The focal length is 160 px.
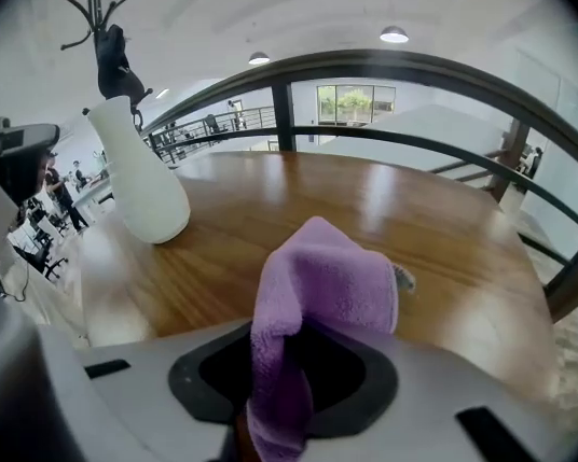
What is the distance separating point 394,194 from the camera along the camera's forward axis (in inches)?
9.66

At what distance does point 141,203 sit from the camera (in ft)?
0.49

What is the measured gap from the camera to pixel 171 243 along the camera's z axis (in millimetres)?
199

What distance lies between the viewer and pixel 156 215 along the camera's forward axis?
6.60 inches

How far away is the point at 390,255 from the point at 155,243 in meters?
0.31

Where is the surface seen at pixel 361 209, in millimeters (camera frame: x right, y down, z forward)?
(102, -31, 219)

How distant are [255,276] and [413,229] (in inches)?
7.79

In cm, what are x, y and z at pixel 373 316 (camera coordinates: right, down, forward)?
(5.9, 5.8, 9.7)

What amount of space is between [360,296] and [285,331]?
0.06 m

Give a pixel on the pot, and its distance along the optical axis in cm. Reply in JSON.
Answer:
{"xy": [145, 178], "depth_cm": 14.7}

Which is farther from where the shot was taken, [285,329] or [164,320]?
[164,320]

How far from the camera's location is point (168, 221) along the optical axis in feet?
0.60

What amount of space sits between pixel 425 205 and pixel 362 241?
0.15 meters

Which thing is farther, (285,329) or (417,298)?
(417,298)

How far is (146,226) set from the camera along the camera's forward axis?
16.6 centimetres

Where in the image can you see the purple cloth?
(329, 291)

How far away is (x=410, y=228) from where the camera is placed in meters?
0.18

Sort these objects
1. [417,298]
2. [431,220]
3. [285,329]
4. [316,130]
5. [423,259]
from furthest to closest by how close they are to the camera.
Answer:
[316,130], [431,220], [423,259], [417,298], [285,329]

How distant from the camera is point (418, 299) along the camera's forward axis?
113 millimetres
